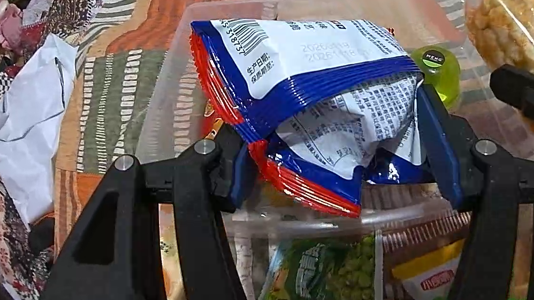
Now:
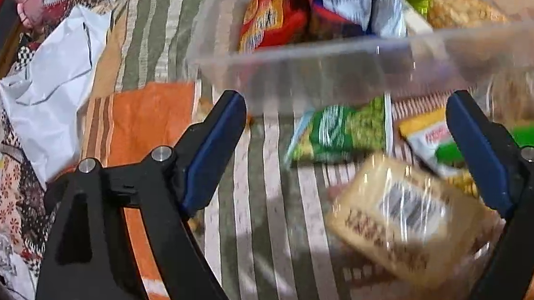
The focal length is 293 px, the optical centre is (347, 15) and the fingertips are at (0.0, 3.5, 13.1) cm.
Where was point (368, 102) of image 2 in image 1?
[355, 244]
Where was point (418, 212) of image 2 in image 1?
out of view
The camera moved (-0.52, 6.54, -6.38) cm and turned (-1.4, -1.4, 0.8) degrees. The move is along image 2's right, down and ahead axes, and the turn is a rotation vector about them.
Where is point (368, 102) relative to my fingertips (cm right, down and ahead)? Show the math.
Match in image 1: (355, 244)
Lens distortion: too large to triangulate
Depth ≈ 19.9 cm
Right of the camera ≈ 1.5 cm
Down from the camera ≈ 6.1 cm
From the fingertips = (right, down, depth) - fingertips = (1.5, 6.1, 19.9) - (0.0, 3.5, 13.1) = (1.5, 2.6, 6.8) cm
Would closing now pinch that exact spot? no
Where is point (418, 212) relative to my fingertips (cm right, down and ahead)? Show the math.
Match in image 1: out of view, so can't triangulate
Depth ≈ 11.5 cm
Right of the camera ≈ 3.4 cm
Down from the camera ≈ 9.5 cm
From the fingertips = (right, down, depth) - fingertips = (3.4, 9.5, 11.5) - (0.0, 3.5, 13.1) = (3.4, 6.0, -1.6) cm
Would closing now pinch that exact spot? no
